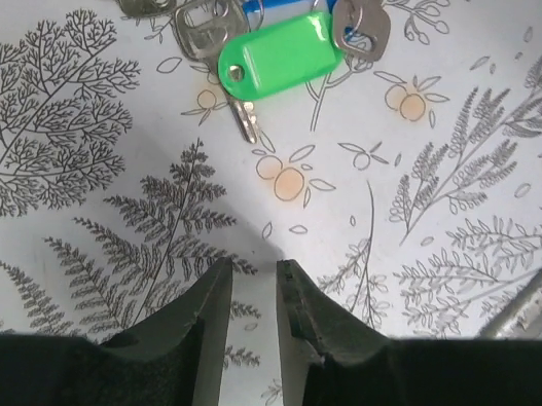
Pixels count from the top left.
The gripper's remaining advance to be level with the small key at x=363, y=3 is 3.0 inches.
